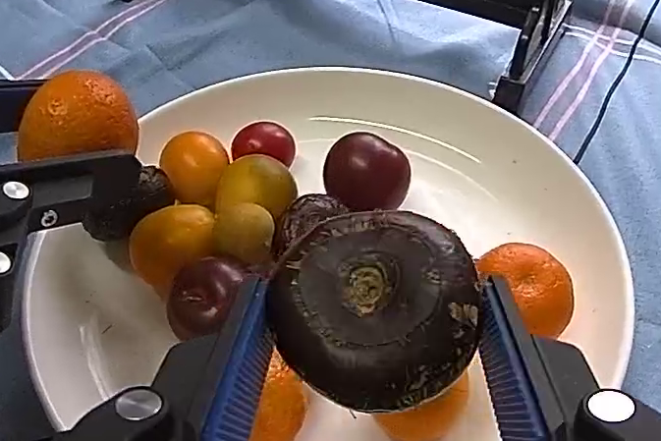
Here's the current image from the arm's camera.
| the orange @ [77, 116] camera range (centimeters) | 16.7 |
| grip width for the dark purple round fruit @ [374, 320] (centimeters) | 4.0 |
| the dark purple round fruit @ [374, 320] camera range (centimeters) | 10.8 |
